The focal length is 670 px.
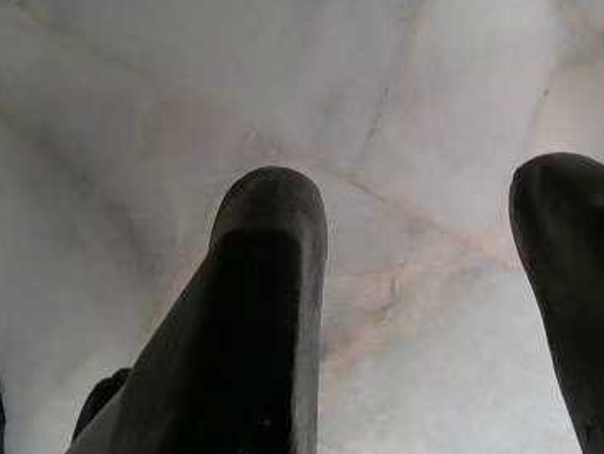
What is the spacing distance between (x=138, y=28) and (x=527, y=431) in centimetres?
54.7

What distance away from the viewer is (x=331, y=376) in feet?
2.161

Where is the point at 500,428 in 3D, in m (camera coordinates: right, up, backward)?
(0.193, -0.194, -0.657)

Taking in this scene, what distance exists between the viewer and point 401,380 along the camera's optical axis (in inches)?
25.91

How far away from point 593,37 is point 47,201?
56.7 centimetres

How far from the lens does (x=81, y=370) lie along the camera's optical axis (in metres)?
0.659

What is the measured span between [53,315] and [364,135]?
345 millimetres

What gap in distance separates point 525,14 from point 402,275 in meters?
0.292

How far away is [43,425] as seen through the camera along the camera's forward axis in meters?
0.660

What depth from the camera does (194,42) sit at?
2.135ft

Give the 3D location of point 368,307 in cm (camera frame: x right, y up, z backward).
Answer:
(6.5, -7.7, -65.7)

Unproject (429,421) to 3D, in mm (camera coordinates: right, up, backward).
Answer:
(124, -187, -659)

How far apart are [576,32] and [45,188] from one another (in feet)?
1.804

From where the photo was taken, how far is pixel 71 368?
659 millimetres

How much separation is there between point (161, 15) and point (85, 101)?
0.369 feet

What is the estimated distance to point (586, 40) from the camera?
2.125 ft

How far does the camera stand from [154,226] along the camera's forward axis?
65.6 cm

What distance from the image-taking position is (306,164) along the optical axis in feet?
2.139
